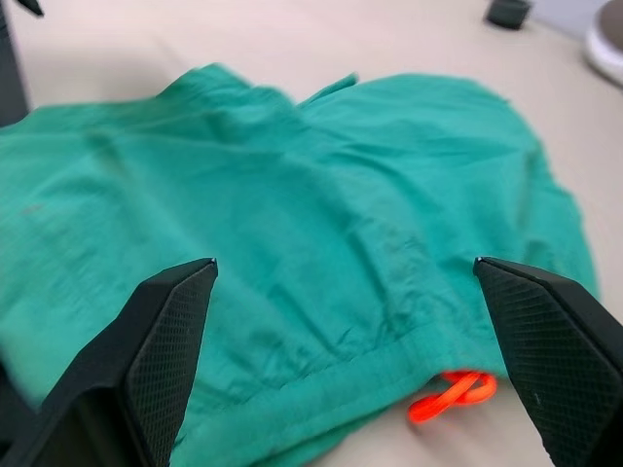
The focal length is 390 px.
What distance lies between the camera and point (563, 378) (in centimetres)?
6.9

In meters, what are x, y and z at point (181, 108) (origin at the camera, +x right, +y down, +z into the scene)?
(-0.101, -0.100, 0.305)

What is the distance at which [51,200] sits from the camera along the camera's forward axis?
8.55 inches

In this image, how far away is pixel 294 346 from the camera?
0.596 ft

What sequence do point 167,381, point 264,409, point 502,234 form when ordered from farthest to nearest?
point 502,234 > point 264,409 > point 167,381

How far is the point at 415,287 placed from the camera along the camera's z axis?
0.673ft

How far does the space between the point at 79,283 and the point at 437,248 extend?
198 millimetres

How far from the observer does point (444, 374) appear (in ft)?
0.586

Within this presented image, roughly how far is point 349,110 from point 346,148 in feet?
0.182

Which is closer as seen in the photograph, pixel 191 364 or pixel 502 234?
pixel 191 364

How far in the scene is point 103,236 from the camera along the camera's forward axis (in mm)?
208

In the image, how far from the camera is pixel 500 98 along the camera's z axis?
389 millimetres

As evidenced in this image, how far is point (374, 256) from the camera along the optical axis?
214mm

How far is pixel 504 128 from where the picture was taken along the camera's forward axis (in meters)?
0.336

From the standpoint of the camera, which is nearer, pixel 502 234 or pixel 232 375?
pixel 232 375

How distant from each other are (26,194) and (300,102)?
0.718 ft

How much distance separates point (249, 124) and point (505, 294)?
0.803ft

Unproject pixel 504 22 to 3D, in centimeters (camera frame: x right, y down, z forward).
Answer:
(28.7, -30.6, 55.0)

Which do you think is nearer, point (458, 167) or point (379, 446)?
point (379, 446)

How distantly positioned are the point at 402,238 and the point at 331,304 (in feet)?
0.203

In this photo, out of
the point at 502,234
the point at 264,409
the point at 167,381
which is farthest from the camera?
the point at 502,234

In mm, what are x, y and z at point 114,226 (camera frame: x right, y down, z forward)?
(-108, -4, 213)

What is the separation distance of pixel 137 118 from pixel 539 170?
0.318 m
